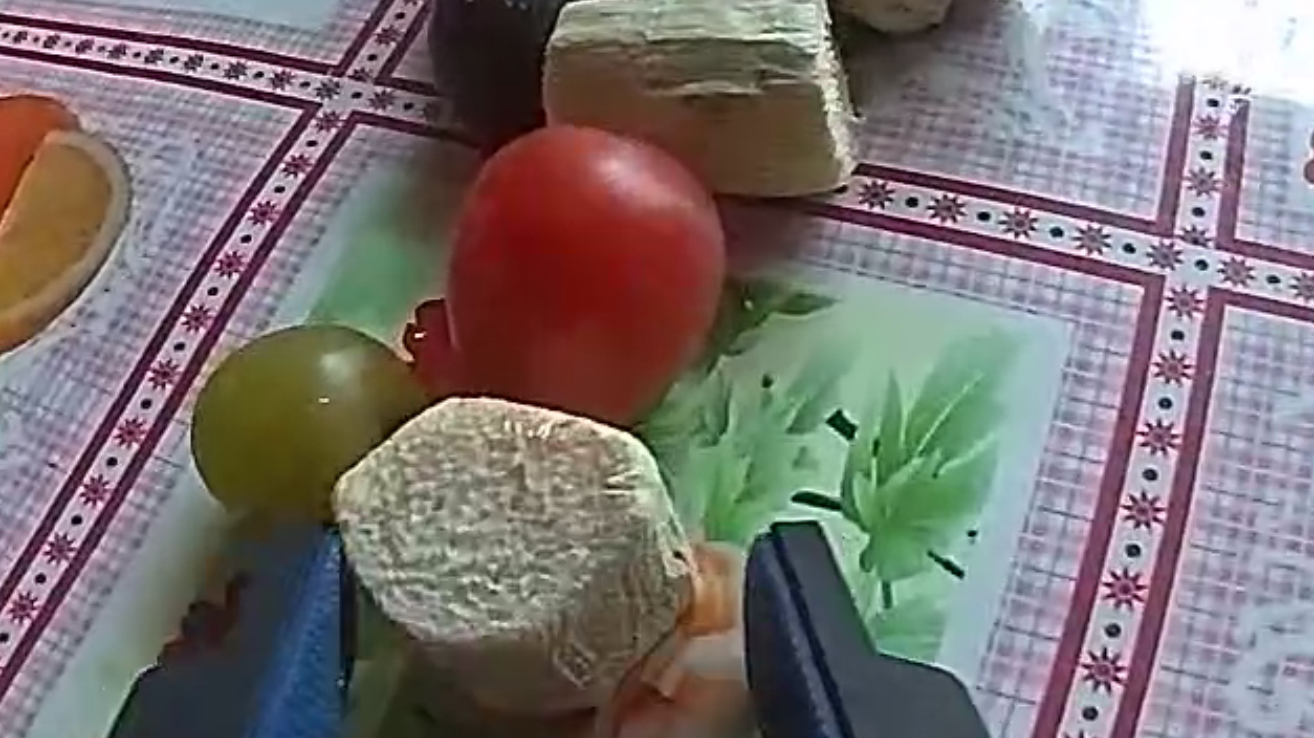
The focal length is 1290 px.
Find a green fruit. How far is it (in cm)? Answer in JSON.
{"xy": [304, 409], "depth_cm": 13.6}
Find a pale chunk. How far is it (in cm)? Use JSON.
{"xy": [516, 552], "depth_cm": 11.3}
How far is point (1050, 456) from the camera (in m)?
0.134
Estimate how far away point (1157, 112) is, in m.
0.158
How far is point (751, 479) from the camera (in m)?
0.142
